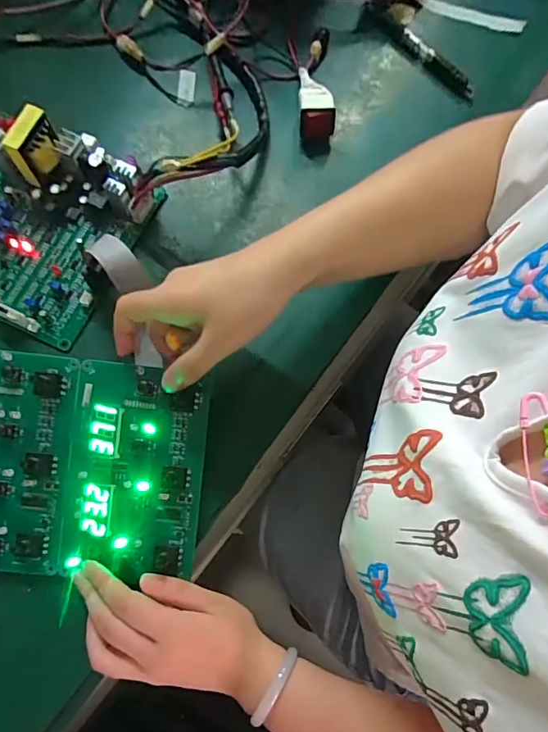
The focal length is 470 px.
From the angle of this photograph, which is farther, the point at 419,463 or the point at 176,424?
the point at 176,424

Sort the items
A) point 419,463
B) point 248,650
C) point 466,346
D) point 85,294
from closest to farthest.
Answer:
1. point 419,463
2. point 466,346
3. point 248,650
4. point 85,294

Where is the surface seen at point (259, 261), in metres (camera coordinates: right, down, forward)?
(-0.009, -0.062, 0.320)

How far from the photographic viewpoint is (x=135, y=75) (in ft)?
1.685

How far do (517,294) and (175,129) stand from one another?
0.374 m

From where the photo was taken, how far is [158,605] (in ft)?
1.015

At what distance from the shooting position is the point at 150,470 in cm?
34.8

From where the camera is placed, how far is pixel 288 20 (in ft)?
1.779

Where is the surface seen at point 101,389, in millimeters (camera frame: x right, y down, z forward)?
(-133, 24, 365)

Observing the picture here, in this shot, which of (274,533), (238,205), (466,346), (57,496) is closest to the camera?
(466,346)

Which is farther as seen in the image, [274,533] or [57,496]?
[274,533]

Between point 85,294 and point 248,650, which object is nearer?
point 248,650

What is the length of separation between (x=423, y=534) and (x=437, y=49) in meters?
0.493

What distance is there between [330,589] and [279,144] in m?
0.472

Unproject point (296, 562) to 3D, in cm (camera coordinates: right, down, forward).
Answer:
(2.7, 23.9, 52.0)

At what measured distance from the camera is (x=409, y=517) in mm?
240

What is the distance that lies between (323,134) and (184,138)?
5.20 inches

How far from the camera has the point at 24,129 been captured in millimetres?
420

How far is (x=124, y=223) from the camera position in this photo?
448 millimetres

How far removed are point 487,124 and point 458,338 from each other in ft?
0.636

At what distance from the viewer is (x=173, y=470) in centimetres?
34.7

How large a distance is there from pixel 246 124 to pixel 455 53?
0.736 feet

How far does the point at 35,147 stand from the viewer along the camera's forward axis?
426 mm
